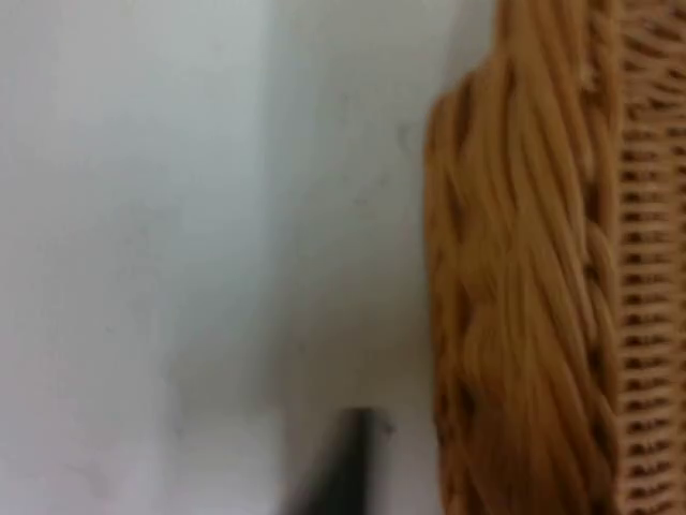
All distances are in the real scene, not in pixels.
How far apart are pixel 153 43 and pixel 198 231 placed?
1.47 inches

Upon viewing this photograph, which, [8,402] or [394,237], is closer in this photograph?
[8,402]

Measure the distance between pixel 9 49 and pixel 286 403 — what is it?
0.09m

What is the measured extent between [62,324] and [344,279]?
0.188ft

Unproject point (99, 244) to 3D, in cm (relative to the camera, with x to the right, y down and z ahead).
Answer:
(-4.6, -0.5, 12.3)

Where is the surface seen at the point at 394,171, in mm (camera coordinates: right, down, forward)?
(11, -23, 150)

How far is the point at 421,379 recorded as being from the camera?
15.2 centimetres

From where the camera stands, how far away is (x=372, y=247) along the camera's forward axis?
0.15 meters

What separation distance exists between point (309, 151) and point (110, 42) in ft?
0.14

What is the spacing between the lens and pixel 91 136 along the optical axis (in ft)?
0.40

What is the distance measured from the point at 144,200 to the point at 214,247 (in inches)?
0.64

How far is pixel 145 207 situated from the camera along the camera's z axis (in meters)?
0.13

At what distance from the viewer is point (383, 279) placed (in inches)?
5.85

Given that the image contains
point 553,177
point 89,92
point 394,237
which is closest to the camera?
point 553,177

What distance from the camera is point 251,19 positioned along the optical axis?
13.8 centimetres

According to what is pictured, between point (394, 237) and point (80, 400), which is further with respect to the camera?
point (394, 237)

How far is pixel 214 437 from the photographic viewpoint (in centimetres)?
13.1

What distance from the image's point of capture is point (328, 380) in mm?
142

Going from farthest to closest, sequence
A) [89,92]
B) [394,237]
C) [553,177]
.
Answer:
[394,237] > [89,92] > [553,177]

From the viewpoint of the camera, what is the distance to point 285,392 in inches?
5.44

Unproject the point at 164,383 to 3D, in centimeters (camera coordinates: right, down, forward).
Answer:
(-3.5, 2.2, 12.7)

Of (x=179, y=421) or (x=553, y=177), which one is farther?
(x=179, y=421)
